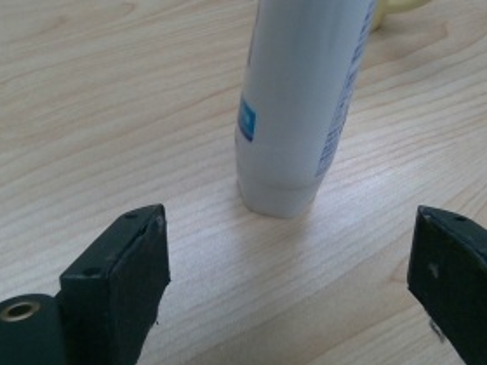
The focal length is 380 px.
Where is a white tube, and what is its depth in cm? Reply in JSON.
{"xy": [312, 32], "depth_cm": 9.7}
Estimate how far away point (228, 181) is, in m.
0.172
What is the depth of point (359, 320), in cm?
14.3
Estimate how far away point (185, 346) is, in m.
0.133
